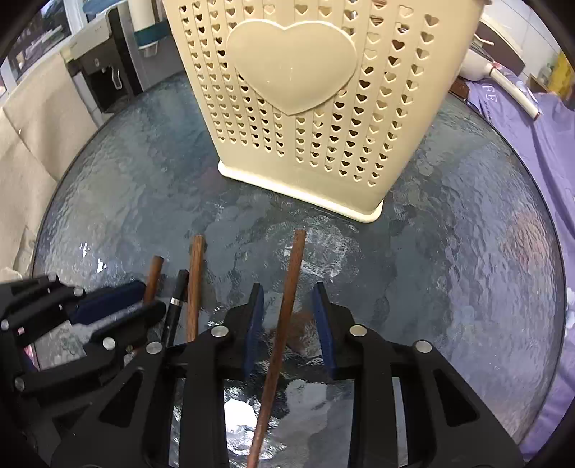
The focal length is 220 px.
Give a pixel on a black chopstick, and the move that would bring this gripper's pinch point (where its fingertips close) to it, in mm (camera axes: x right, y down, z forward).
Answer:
(176, 306), offset (-72, 11, -6)

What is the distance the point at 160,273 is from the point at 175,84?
0.339 meters

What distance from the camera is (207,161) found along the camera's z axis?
18.6 cm

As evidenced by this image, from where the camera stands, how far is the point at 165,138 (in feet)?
0.685

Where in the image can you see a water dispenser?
(96,72)

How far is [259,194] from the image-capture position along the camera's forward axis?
0.545 ft

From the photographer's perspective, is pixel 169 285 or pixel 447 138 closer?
pixel 169 285

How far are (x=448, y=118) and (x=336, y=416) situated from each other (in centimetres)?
38.4

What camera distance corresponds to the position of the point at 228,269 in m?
0.139

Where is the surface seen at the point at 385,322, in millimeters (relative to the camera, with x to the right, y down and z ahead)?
(62, 57, 122)

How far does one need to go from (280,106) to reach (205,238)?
0.332 feet

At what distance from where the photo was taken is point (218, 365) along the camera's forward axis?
67 mm

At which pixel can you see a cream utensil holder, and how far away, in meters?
[306, 107], 0.092 meters

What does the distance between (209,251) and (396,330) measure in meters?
0.136

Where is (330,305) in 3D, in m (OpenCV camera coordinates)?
(0.021, 0.035, 0.101)

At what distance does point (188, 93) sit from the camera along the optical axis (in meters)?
0.260

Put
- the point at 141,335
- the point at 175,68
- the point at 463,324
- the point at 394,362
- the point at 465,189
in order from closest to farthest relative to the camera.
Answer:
the point at 394,362 → the point at 141,335 → the point at 463,324 → the point at 465,189 → the point at 175,68

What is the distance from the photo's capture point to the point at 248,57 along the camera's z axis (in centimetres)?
7.5

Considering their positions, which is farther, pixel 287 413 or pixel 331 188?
pixel 331 188

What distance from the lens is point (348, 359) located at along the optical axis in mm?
69
